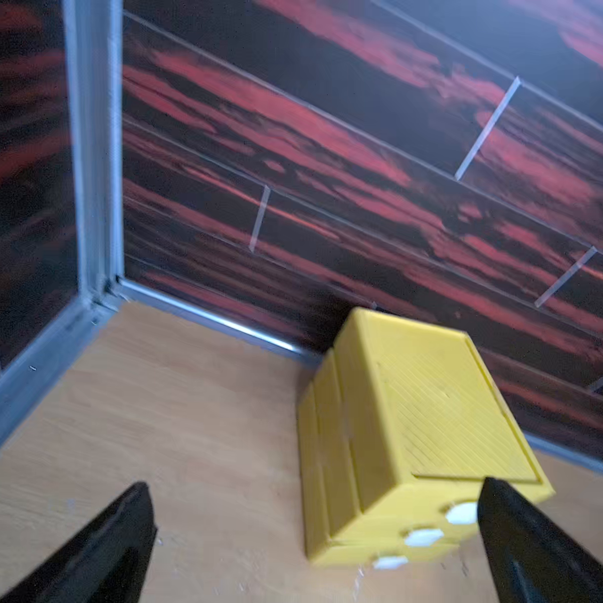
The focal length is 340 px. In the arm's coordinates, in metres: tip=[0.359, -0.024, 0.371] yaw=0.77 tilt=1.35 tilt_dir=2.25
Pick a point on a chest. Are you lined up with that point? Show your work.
Chest: at (418, 418)
Going straight down, the gripper lands: below the image
Gap right in the image ≈ 0.170 m
Gap up in the image ≈ 0.144 m
Image right, in the arm's axes = (cos(yaw), sin(yaw)) = (cos(0.77), sin(0.77)) = (0.718, 0.696)
Image up, in the arm's axes = (-sin(yaw), cos(yaw)) = (-0.696, 0.718)
Move = gap right × image right + gap up × image up = 0.170 × (0.718, 0.696) + 0.144 × (-0.696, 0.718) = (0.022, 0.222) m
Target = tip + move = (0.359, -0.024) + (0.022, 0.222) = (0.381, 0.198) m
Length of the move = √(0.022² + 0.222²) = 0.223 m
Lined up (within 0.02 m)? 0.223 ≥ 0.02, so no
